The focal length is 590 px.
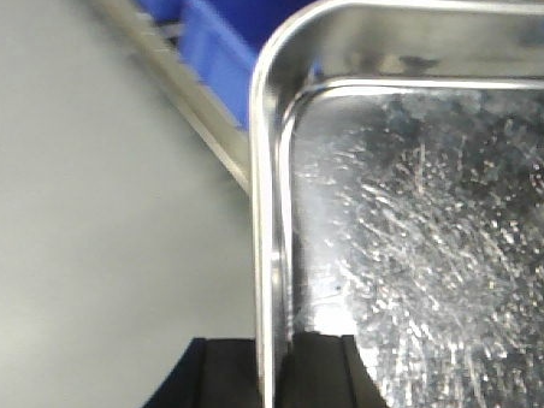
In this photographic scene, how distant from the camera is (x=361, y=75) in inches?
7.66

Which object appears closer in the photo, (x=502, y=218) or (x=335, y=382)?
(x=335, y=382)

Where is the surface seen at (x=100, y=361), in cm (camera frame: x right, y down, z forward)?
(-29.1, 26.7, 100.5)

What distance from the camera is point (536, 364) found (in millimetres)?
181

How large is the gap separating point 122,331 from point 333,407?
1016mm

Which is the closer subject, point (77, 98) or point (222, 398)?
point (222, 398)

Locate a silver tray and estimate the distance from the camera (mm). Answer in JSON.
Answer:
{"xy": [468, 242], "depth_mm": 189}

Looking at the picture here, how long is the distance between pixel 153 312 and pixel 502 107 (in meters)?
1.02

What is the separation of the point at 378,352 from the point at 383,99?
8.2 centimetres

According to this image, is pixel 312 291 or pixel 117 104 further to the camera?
pixel 117 104

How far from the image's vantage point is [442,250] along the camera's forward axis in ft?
0.61

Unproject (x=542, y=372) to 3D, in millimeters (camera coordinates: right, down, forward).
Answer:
(81, 50, 181)

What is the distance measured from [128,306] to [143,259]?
136 mm

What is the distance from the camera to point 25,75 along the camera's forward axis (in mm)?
1501

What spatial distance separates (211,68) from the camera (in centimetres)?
149.9

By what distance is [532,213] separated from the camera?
19.6cm

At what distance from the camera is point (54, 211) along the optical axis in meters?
1.11

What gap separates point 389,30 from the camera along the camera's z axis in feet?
0.61
